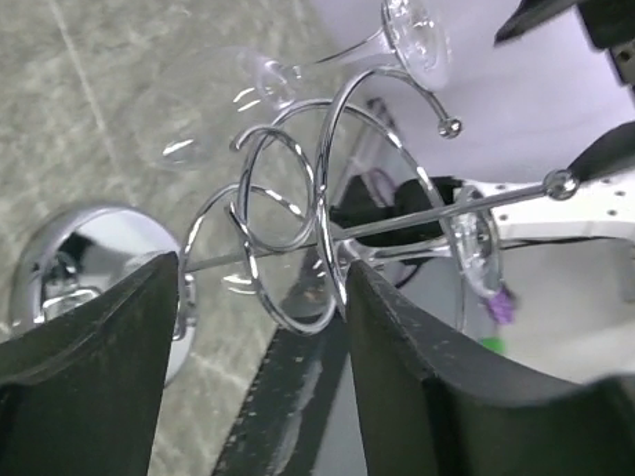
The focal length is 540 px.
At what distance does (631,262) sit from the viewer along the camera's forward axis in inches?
35.89

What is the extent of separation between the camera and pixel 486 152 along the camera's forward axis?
884mm

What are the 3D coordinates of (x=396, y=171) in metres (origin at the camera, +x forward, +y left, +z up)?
(0.865, -0.125, 0.106)

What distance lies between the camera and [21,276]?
33.0cm

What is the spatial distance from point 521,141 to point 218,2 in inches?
20.60

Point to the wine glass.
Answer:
[413,7]

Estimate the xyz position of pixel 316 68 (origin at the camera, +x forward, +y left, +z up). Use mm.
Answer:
(701, 1, 224)

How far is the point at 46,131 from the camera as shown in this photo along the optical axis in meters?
0.365

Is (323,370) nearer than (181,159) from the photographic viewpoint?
No

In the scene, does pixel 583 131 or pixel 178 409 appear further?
pixel 583 131

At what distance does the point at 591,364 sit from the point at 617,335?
4.52 inches

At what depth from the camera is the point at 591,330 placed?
1207 mm

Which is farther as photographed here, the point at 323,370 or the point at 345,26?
the point at 345,26

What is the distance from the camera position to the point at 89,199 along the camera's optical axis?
1.266 feet

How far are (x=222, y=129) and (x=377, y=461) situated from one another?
46.2 cm

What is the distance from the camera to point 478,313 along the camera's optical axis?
105.4 centimetres

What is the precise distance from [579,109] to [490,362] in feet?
2.680

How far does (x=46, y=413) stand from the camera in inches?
2.61
